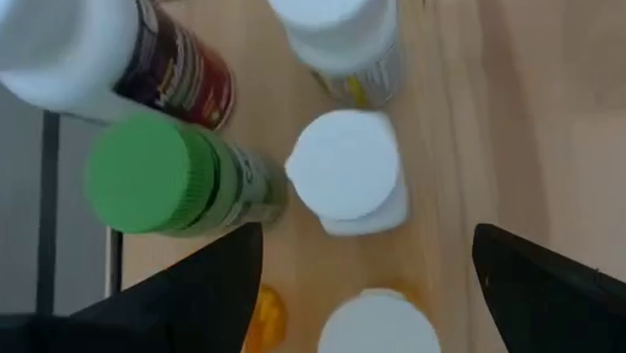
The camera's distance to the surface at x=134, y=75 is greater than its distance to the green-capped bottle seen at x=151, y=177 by 3.0 cm.
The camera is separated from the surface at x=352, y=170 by 12.8 cm.
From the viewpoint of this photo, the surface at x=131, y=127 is 13.5 cm away.
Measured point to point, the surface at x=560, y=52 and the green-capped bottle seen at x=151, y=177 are 24.1 cm apart.
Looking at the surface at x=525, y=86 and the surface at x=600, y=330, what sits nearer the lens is the surface at x=600, y=330.
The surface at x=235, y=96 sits 23.5 cm from the camera.
